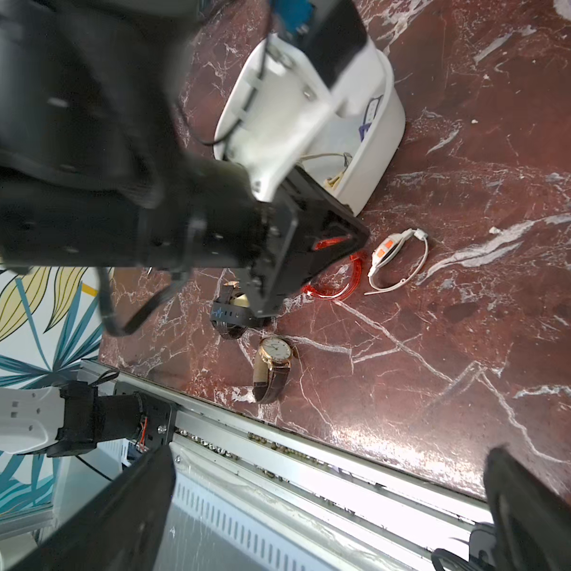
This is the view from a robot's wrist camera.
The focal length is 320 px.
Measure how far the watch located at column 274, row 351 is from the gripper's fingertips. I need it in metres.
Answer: 0.268 metres
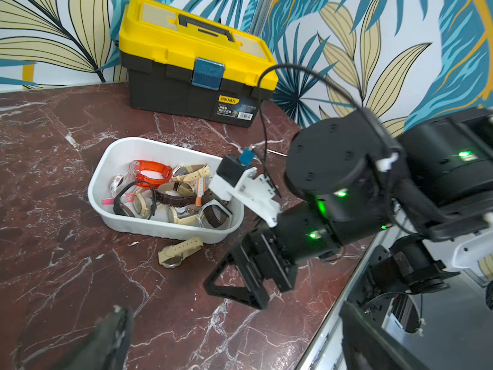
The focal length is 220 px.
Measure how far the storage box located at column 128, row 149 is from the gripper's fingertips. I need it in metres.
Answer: 0.382 metres
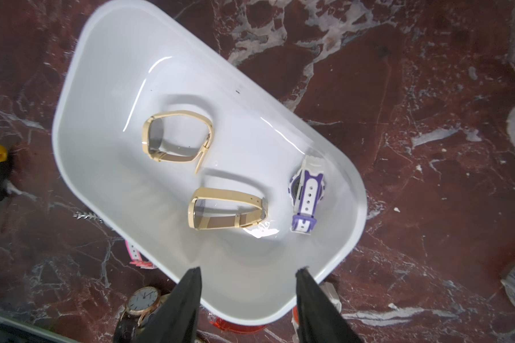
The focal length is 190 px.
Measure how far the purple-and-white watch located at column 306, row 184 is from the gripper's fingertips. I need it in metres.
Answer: 0.089 metres
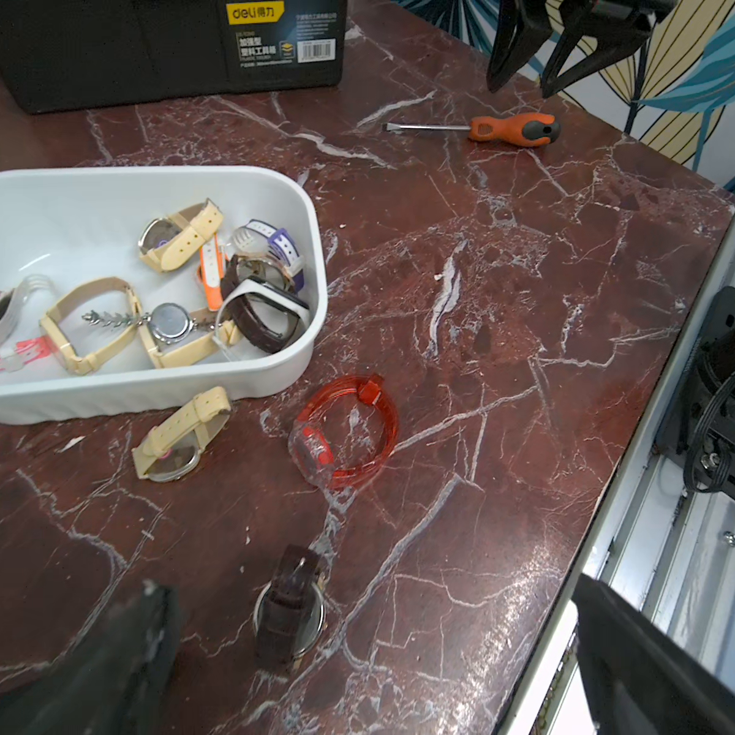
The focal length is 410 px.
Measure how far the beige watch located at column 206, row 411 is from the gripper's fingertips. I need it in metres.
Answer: 0.176 metres
